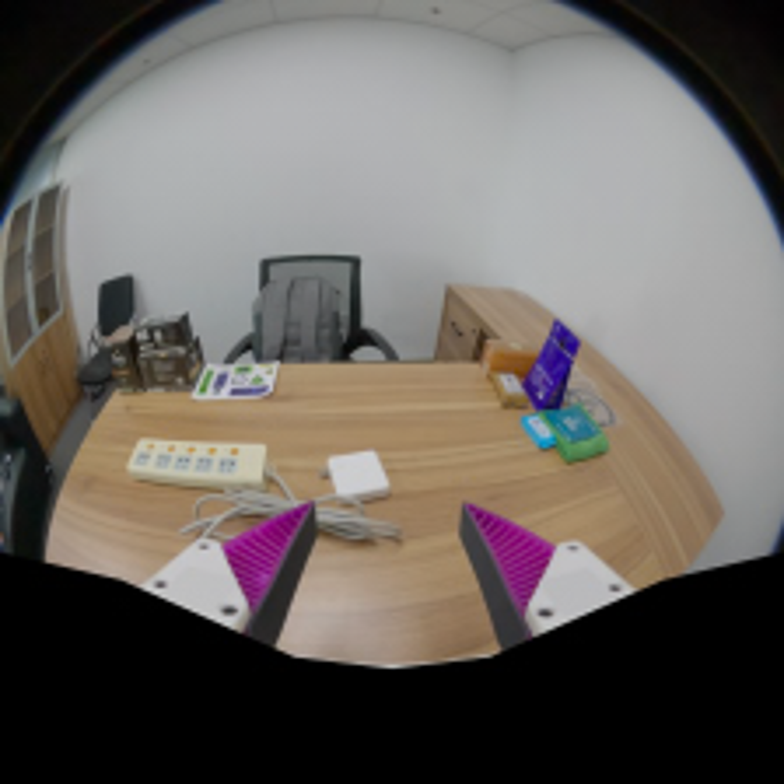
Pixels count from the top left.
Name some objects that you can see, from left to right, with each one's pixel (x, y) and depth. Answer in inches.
1. white power strip: [155, 460]; 14.8 in
2. small brown box: [166, 369]; 20.9 in
3. small brown box: [166, 330]; 19.4 in
4. white power strip: [201, 579]; 2.6 in
5. gray cable: [246, 502]; 13.7 in
6. gray backpack: [295, 320]; 40.1 in
7. black office chair: [341, 271]; 45.1 in
8. white square box: [358, 474]; 17.3 in
9. wooden cabinet: [463, 334]; 49.4 in
10. orange box: [498, 355]; 28.2 in
11. small brown box: [509, 390]; 25.5 in
12. blue packet: [533, 425]; 22.6 in
13. blue packet: [544, 383]; 24.9 in
14. white power strip: [575, 582]; 2.6 in
15. green packet: [579, 439]; 21.2 in

